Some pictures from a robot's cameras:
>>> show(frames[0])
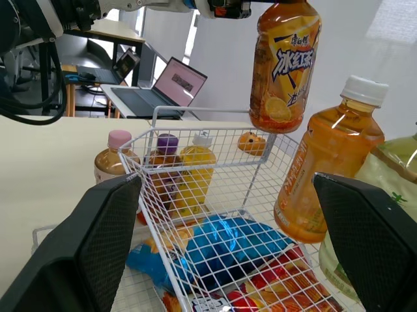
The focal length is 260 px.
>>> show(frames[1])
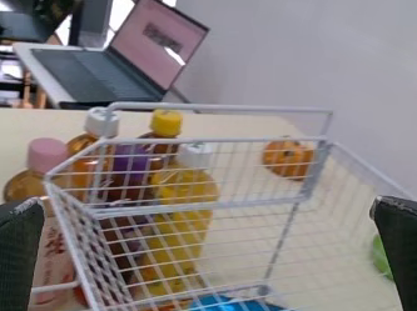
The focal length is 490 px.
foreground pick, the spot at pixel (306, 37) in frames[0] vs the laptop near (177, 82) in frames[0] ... spot at pixel (306, 37) in frames[0]
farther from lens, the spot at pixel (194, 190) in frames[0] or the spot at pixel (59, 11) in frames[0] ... spot at pixel (194, 190) in frames[0]
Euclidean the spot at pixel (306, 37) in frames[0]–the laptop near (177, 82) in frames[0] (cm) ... 106.1
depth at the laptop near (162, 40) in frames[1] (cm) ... 119.3
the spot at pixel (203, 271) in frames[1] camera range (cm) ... 50.1
